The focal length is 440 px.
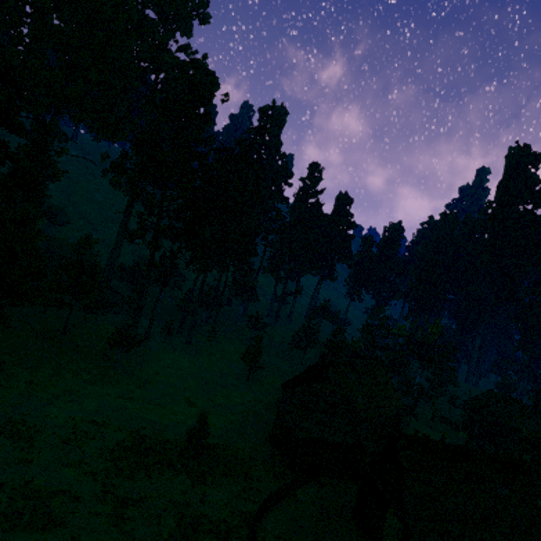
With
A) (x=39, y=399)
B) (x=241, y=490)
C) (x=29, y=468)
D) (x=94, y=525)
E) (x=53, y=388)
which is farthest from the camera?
(x=53, y=388)

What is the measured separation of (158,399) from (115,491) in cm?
1669

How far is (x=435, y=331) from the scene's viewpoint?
72671mm

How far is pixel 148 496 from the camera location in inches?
1085

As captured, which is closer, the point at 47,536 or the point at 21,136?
the point at 47,536

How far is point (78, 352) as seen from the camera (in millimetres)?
47358

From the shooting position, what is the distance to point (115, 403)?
4047 centimetres

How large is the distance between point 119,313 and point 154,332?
6535 mm

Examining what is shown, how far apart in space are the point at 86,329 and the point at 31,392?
1578cm

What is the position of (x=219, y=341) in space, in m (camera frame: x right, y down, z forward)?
(-8.15, 11.25, 72.07)

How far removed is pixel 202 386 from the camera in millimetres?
50368

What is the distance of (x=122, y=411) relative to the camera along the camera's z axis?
38.9 meters

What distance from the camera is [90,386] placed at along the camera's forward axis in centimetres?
4264

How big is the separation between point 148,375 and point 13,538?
28132 millimetres

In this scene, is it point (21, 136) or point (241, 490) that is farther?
point (21, 136)

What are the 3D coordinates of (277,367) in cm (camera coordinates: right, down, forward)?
(115, 1476, 6886)

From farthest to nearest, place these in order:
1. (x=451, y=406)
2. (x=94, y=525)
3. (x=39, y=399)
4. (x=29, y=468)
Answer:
(x=451, y=406) → (x=39, y=399) → (x=29, y=468) → (x=94, y=525)

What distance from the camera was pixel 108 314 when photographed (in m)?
64.6

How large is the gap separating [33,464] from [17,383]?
477 inches

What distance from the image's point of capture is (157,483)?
2931 cm

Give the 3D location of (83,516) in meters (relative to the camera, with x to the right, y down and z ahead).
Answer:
(-9.87, 13.00, 24.32)

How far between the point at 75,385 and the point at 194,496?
18.7 metres

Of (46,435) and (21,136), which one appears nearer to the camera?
(46,435)
